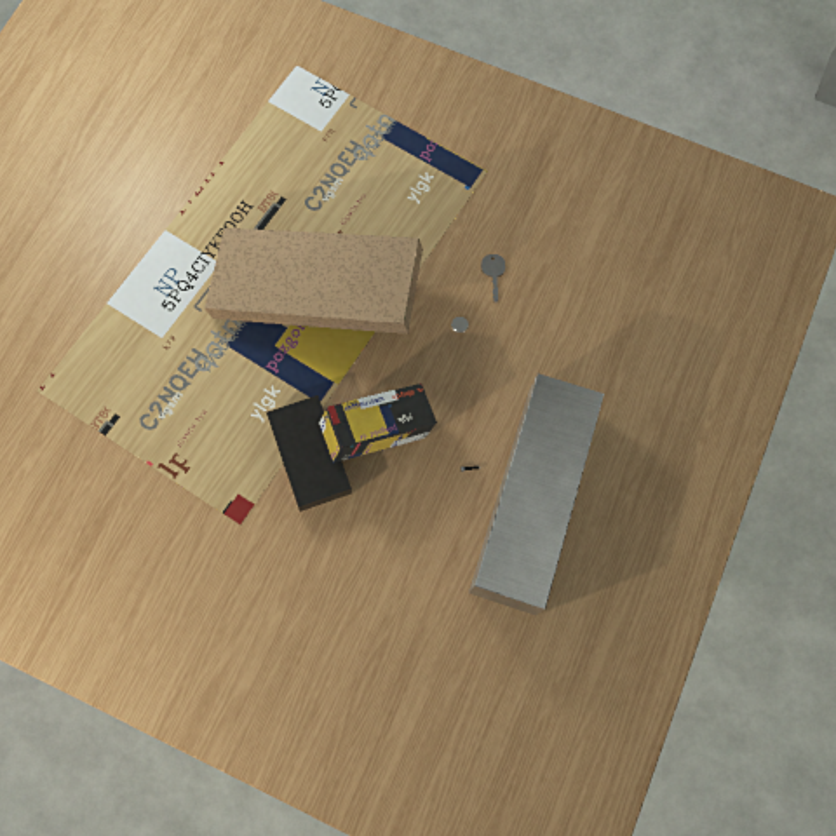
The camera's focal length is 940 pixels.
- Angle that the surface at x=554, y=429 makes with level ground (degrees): 0
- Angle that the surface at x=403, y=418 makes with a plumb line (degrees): 76
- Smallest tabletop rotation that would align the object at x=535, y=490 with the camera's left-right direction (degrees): 72
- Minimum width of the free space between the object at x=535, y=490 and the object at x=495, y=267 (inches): 4.4
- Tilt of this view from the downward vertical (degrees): 18
